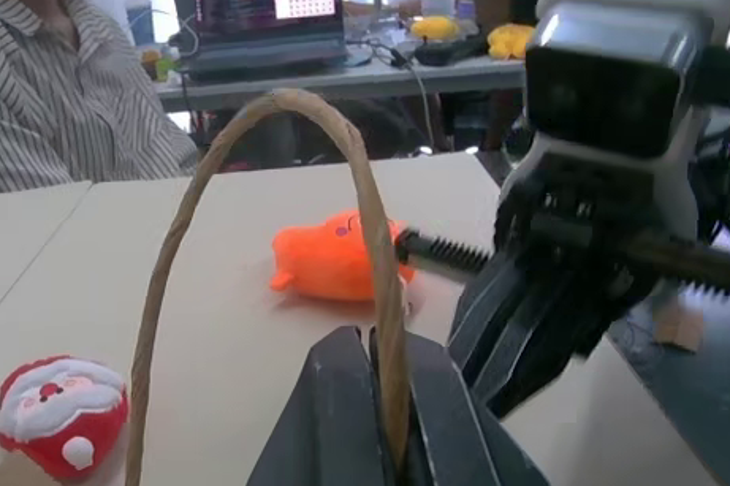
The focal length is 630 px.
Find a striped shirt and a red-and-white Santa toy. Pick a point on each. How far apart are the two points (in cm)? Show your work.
Striped shirt: at (18, 110), depth ≈ 84.0 cm
Red-and-white Santa toy: at (64, 406), depth ≈ 32.5 cm
Offset in the image plane ≈ 39.8 cm
Depth offset = 84.0 - 32.5 = 51.5 cm
Distance = √(offset in the image plane² + depth offset²) = √(39.8² + 51.5²) = 65.1 cm
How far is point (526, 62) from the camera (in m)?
0.173
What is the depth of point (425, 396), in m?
0.070
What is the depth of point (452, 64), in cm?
109.6
